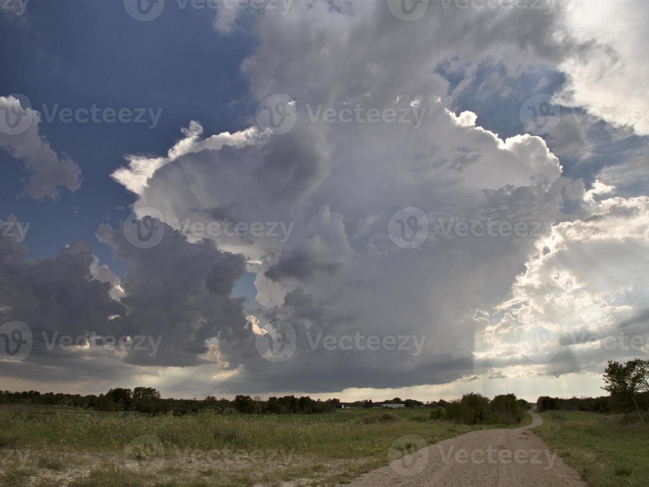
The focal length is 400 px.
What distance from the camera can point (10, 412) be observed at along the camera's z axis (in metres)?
29.6

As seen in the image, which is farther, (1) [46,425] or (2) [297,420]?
(2) [297,420]

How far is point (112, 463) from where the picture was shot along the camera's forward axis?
15.8 m

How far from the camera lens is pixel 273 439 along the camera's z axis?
2751 cm

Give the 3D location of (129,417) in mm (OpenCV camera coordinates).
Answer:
(-14660, 13041, 29096)

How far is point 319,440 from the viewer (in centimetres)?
2894

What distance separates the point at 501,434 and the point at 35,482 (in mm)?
46455

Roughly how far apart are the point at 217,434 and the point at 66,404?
13.6m

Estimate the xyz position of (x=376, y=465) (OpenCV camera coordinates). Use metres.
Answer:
(2.48, 10.86, 19.37)

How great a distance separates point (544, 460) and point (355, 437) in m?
13.7

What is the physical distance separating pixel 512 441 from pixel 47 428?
1452 inches

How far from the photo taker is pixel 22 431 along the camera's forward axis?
21.8 m

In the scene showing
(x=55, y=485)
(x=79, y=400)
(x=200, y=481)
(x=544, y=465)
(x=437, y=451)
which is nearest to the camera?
(x=55, y=485)

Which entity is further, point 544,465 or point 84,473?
point 544,465

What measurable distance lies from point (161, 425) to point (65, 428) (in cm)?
565

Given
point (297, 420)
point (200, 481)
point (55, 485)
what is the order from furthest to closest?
1. point (297, 420)
2. point (200, 481)
3. point (55, 485)

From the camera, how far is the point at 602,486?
1518cm

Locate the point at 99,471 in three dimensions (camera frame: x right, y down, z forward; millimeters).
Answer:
(-8200, 8318, 14083)

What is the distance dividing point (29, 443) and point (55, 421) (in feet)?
18.4

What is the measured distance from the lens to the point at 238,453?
23649 mm

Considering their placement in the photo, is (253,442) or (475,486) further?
(253,442)

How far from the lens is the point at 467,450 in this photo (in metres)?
26.9

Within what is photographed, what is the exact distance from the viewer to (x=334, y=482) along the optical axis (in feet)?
50.8
